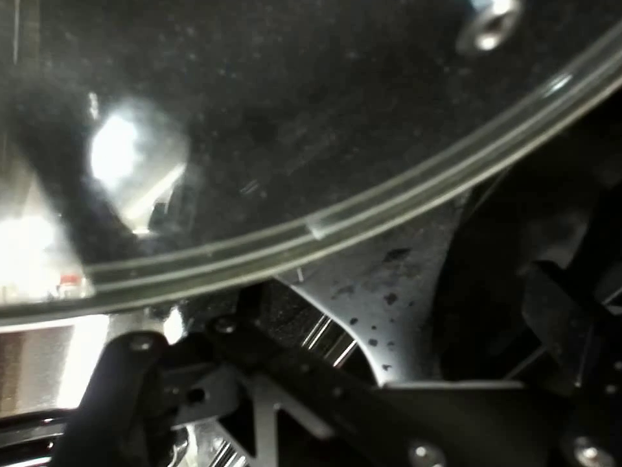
Q: i need the depth for the spot at (146, 342)
Give it in meters. A rough figure will do. Just the number.
A: 0.11
Q: Is the spot at (134, 411) out past 0.06 m from the camera?
A: Yes.
Q: Order the spot at (228, 413) and the spot at (65, 330) by distance to the camera: which is closest?
A: spot at (228, 413)
Q: What's the range from the camera to the spot at (608, 447)? Give it in meters. A rough figure will do. Just the number.
A: 0.07
Q: what is distance of the spot at (589, 226) to the camera
Give it in meters. A rough figure will do. Just the number.
A: 0.20
